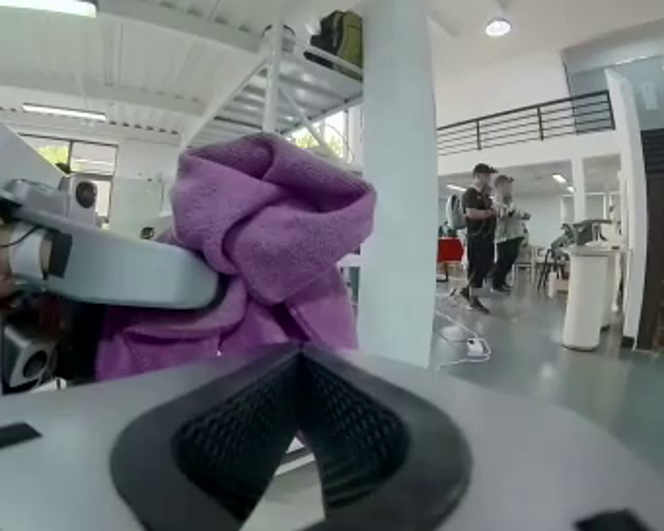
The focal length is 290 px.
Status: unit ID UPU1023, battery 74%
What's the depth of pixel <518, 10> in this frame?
Roughly 14.8 ft.

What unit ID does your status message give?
UPU1023

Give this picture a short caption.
Robot gripper facing a crumpled purple towel

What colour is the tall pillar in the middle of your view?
White

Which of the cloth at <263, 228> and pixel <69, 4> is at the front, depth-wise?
The cloth at <263, 228>.

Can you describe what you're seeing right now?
A bunched-up purple towel is in front of my dark gripper, with a white pillar behind it and two people standing in a bright, open room to the right.

